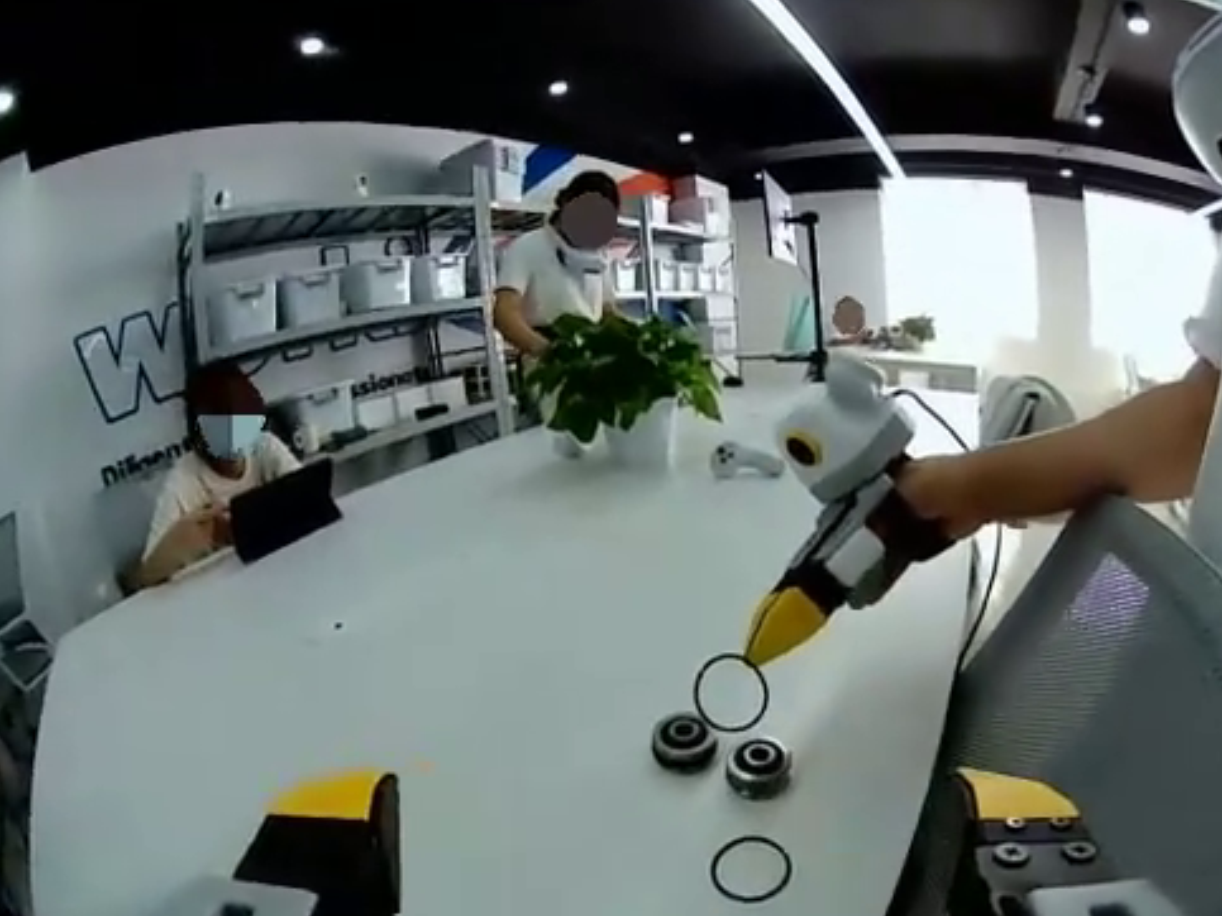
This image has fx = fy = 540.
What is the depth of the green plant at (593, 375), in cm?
99.2
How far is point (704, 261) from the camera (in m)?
4.549
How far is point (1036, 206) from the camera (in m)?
3.922
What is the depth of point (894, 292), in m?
4.943
